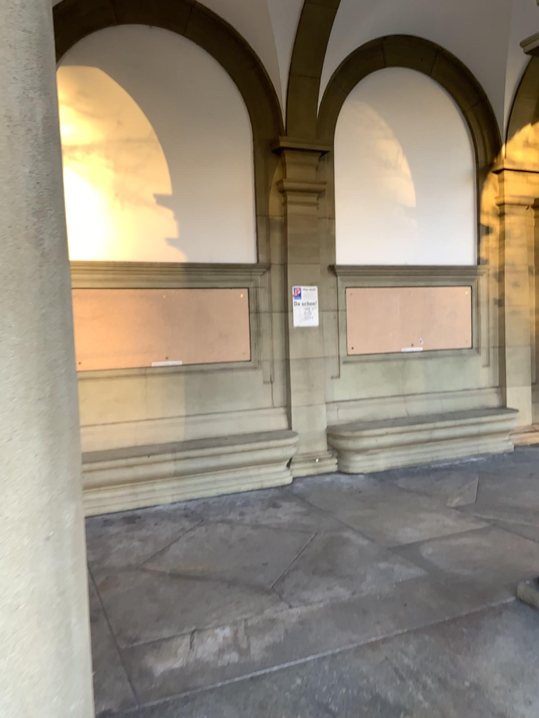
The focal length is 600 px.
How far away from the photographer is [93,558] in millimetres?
4145

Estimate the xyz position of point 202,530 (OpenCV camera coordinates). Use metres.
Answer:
(-0.52, 1.42, 4.75)

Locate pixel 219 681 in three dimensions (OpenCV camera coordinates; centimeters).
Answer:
(-22, 151, 273)

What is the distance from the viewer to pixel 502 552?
4070 mm

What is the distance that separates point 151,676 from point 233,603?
0.78m

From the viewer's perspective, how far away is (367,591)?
11.7 ft

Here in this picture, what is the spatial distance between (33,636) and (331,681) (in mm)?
1823

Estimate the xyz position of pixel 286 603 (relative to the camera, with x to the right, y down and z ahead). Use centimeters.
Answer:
(10, 146, 347)

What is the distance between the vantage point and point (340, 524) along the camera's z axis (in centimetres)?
480

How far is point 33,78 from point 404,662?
2.82 m

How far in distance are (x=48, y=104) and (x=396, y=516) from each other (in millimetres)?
4366

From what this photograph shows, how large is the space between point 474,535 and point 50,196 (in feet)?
13.2

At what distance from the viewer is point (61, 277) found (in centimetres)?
137

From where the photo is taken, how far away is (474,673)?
2748 mm

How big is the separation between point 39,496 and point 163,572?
112 inches

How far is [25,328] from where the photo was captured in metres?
1.30

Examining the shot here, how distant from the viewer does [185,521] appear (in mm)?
4977

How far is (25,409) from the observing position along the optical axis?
1.30m
